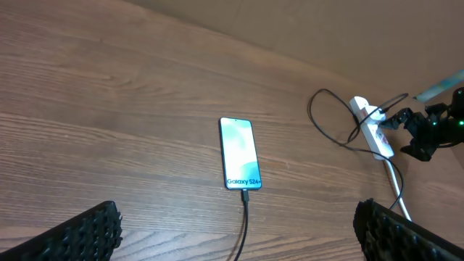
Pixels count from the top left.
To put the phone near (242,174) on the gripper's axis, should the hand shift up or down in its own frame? down
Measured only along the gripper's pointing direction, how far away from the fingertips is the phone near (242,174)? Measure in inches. about 11.9 in
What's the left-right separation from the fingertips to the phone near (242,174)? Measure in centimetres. 1.9 cm right
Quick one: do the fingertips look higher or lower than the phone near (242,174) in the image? lower
